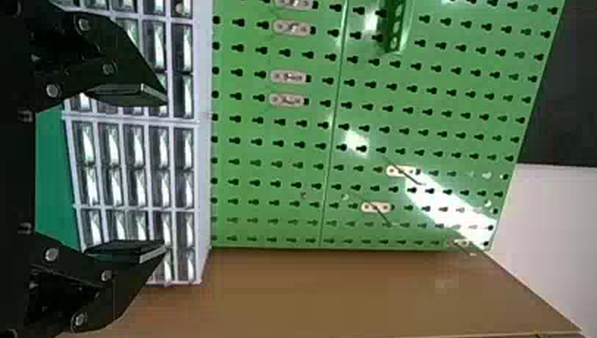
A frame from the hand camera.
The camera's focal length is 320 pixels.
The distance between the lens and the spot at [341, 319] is 24.8 inches.
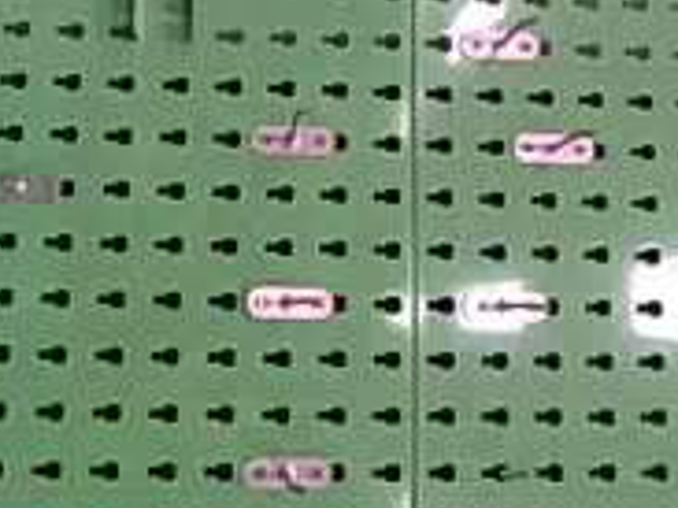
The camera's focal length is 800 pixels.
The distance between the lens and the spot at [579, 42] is 31.8 inches.
